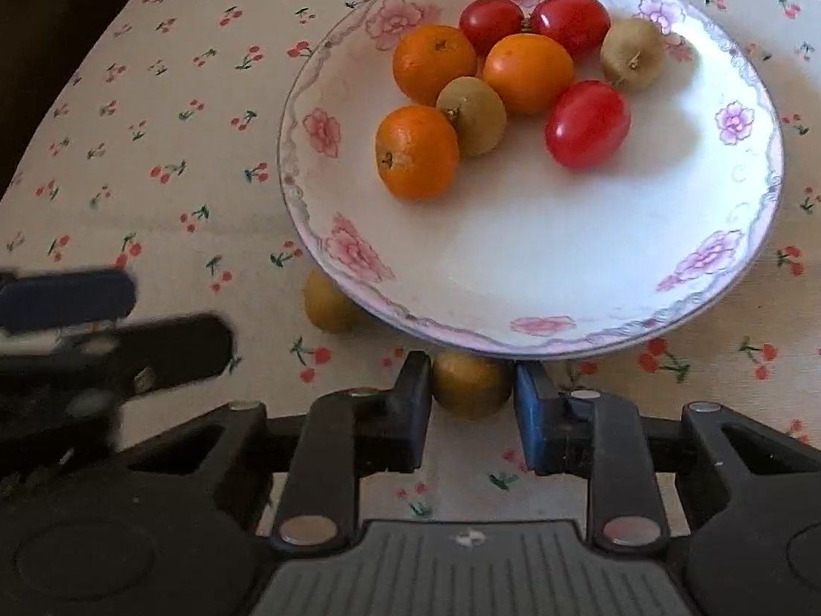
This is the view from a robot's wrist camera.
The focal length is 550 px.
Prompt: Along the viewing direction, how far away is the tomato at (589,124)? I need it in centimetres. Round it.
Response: 19 centimetres

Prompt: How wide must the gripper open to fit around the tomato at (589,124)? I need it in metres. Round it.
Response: 0.03 metres

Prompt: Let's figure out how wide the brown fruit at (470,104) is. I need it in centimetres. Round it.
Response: 2 centimetres

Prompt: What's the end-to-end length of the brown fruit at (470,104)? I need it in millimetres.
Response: 29 millimetres

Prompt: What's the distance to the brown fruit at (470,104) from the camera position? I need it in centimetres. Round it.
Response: 19 centimetres

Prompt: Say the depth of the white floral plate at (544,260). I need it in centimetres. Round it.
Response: 19 centimetres

